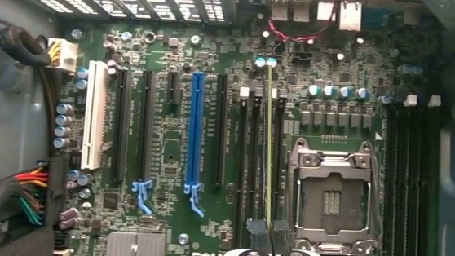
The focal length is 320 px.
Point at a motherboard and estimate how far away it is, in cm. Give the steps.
Location: (165, 121)
Edges: (69, 161), (424, 157)
Span in pixels = √((424 − 69)² + (161 − 157)²) = 355 px
Real span ≈ 29.7 cm
Distance from the camera = focal length × real span ÷ span in pixels = 320 × 29.7 ÷ 355 = 26.8 cm
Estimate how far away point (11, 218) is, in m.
0.223
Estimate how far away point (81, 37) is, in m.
0.270
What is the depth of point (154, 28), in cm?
27.3
